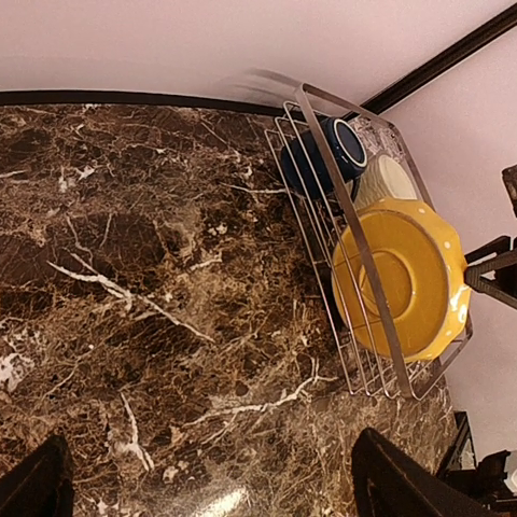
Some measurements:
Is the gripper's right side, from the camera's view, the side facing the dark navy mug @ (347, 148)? Yes
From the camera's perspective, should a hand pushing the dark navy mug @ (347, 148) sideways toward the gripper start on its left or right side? Right
